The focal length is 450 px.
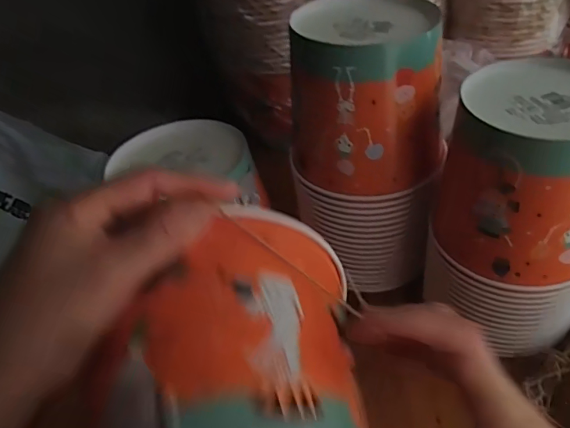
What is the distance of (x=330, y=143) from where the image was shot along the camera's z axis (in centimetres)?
40.3

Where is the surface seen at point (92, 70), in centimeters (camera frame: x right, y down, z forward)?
(-32.5, -24.5, 88.3)

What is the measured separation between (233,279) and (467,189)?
216mm

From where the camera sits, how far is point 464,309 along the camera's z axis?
40.7 cm

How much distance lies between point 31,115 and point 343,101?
2.232ft

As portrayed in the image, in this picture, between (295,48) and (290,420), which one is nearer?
(290,420)

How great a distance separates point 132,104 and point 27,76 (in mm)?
159

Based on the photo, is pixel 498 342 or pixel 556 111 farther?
pixel 498 342

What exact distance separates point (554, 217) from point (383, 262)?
0.206 m

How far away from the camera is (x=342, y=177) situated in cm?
41.5

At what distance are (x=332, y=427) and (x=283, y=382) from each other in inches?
1.24

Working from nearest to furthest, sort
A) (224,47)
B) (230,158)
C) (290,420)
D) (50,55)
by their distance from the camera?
(290,420) → (230,158) → (224,47) → (50,55)

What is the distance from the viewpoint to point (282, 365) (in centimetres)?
19.6

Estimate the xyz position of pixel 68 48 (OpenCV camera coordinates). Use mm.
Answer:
(-354, -273, 860)

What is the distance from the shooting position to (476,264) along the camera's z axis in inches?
14.39

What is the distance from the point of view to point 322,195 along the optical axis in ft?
1.476

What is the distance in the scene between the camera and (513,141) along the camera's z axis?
300 mm

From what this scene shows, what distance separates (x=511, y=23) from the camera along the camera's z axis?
572 millimetres

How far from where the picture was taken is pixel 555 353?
37.7cm

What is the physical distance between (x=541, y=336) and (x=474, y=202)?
16.5cm

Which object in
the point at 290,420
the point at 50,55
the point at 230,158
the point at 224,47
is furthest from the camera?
the point at 50,55

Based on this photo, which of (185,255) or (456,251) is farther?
(456,251)

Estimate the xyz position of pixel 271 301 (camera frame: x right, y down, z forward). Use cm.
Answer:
(-0.5, 4.3, 22.2)
